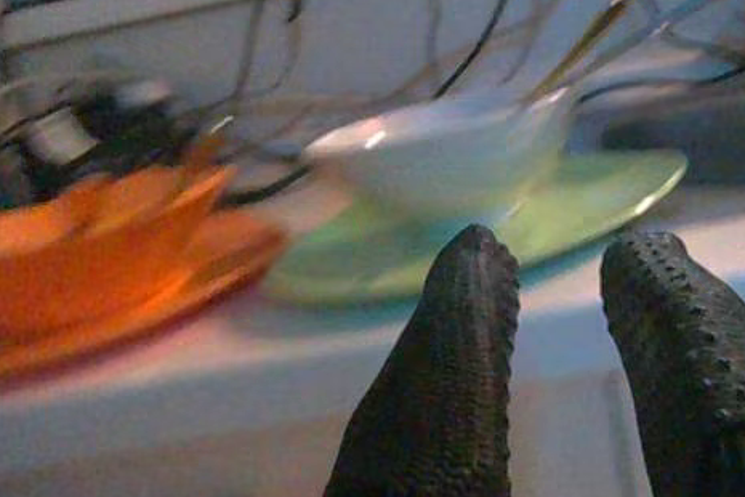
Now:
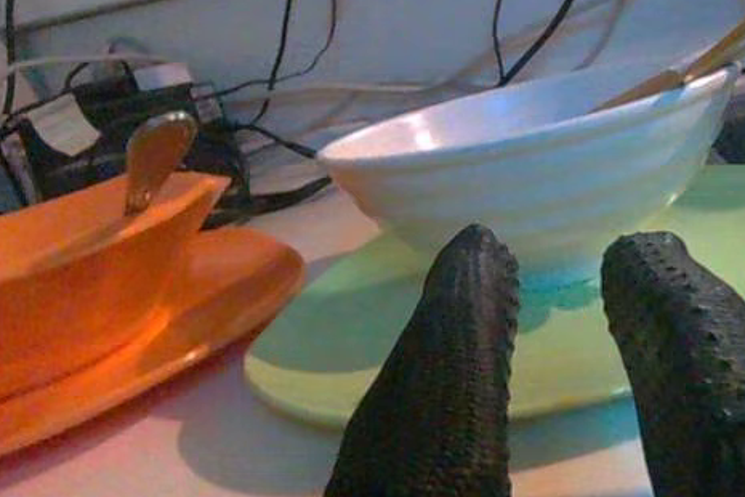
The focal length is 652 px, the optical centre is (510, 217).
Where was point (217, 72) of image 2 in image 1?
[191, 88]
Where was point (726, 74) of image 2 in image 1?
[567, 91]
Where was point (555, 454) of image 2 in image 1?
hidden
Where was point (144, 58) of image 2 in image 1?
[127, 75]
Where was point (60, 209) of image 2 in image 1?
[90, 199]
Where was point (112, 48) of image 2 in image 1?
[95, 67]
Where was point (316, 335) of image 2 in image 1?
[308, 268]
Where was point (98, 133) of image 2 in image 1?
[95, 140]
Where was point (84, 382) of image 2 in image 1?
[141, 310]
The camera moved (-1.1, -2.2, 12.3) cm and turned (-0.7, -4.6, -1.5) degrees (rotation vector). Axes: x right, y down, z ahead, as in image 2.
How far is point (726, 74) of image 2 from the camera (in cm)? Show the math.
Match in image 1: (567, 91)
Lens distortion: small
With the camera's turn undone = (567, 91) rotated by (0.7, 4.6, 1.5) degrees = (624, 84)
Shift in x = 624 - 726 = -102 px
Pixels from centre = 624 - 510 = 114 px
Depth = (focal length * move right - pixels from centre * move ahead) / shift = (652 * (-1.1) - 114 * 12.3) / (-102) = (-717.2 - 1402.2) / (-102) = -2119.4 / (-102) = 20.8 cm
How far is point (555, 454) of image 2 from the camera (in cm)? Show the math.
Match in image 1: hidden, so can't triangulate
Depth: about 16.3 cm
